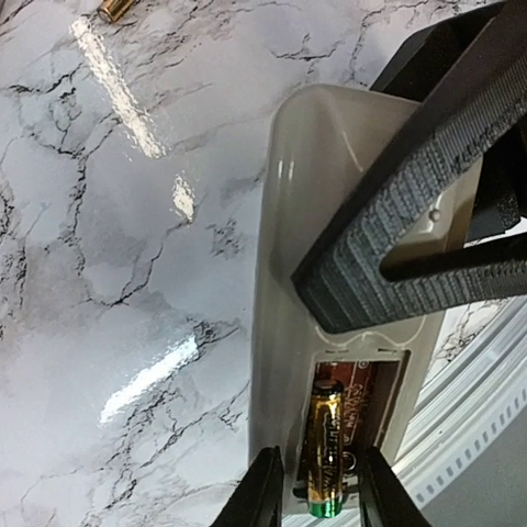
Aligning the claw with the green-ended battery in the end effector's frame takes 0.1 cm right and 0.6 cm up.
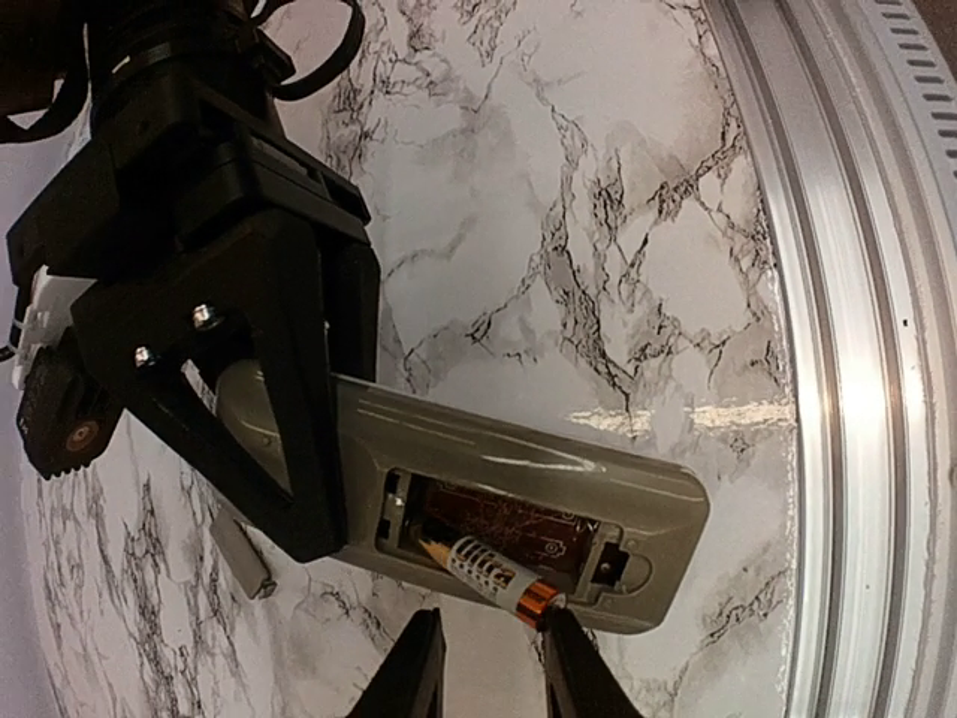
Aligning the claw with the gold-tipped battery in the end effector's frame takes 0.5 cm right and 0.1 cm up.
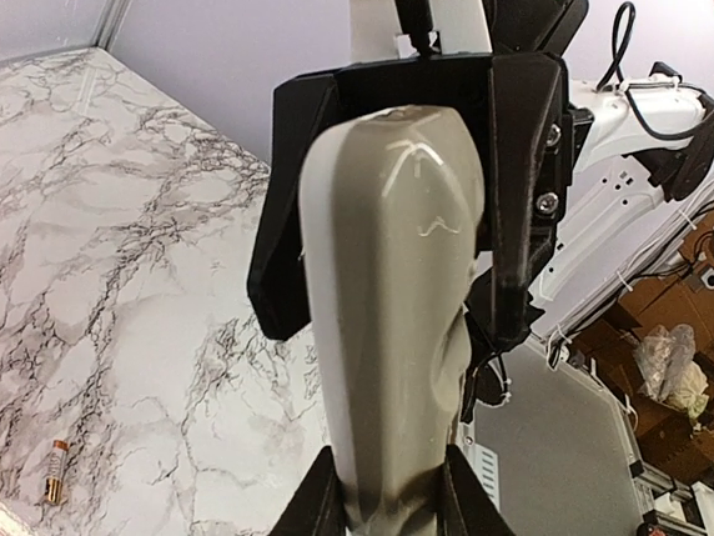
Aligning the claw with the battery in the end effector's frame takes 20.9 cm left and 11.3 cm down.
